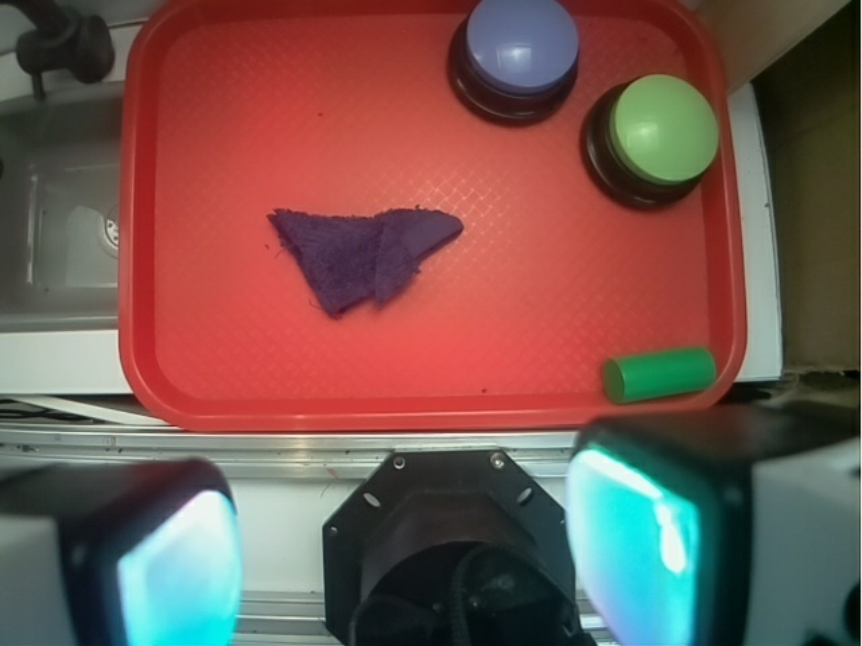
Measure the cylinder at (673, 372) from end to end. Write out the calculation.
True span ~ 7.1 cm
Endpoints: (603, 383), (715, 366)
Span in pixels = sqrt((715 - 603)**2 + (383 - 366)**2) = 113 px
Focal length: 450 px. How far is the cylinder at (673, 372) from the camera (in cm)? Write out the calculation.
Depth = focal length * true span / span in pixels = 450 * 7.1 / 113 = 28.3 cm
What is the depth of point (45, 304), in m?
0.289
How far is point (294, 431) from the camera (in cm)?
28.3
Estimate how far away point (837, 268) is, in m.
0.261
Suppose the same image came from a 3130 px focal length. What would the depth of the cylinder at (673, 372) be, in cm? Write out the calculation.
Depth = focal length * true span / span in pixels = 3130 * 7.1 / 113 = 196.7 cm
